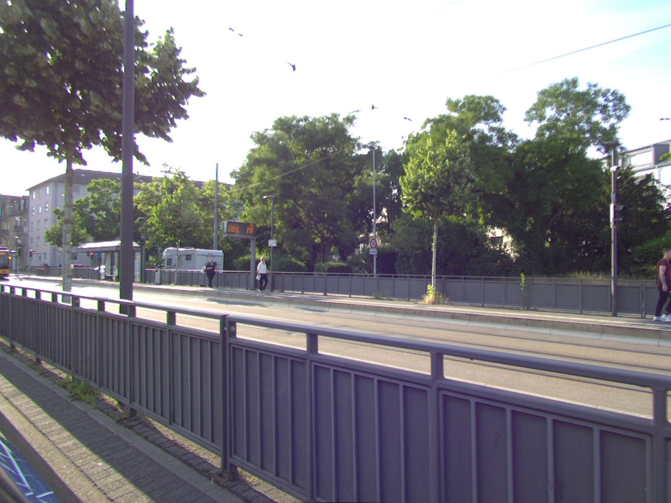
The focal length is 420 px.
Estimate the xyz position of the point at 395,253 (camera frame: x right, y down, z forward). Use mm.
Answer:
(4048, 130, 28037)

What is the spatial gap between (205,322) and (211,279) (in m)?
12.4

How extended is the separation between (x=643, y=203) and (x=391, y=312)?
774 inches

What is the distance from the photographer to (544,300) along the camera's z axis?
1227 cm

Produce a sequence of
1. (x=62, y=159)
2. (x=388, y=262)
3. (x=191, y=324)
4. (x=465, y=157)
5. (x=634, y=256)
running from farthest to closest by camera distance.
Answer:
1. (x=388, y=262)
2. (x=634, y=256)
3. (x=465, y=157)
4. (x=191, y=324)
5. (x=62, y=159)

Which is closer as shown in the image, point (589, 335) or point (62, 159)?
point (62, 159)

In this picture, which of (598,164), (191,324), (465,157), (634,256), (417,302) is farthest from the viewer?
(634,256)

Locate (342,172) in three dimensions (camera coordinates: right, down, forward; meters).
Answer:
(0.51, -5.37, 29.25)

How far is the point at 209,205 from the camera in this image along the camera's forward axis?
46.1 m

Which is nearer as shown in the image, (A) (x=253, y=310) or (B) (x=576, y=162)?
(A) (x=253, y=310)

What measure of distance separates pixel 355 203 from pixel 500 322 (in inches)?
1010

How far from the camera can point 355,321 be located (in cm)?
1225

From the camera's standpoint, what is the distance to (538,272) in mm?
25480

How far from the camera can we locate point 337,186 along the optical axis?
30245 millimetres

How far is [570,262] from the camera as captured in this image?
24.1 metres

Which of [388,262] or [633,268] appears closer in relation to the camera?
[633,268]

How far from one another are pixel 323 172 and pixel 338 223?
12.6ft

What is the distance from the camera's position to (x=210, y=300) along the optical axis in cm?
1900

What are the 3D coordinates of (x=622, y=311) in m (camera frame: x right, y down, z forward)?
(7.62, 1.55, 10.97)

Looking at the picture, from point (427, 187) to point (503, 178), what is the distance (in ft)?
28.6

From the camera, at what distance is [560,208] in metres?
25.1

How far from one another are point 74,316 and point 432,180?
11297mm

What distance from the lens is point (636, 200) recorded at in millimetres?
23819
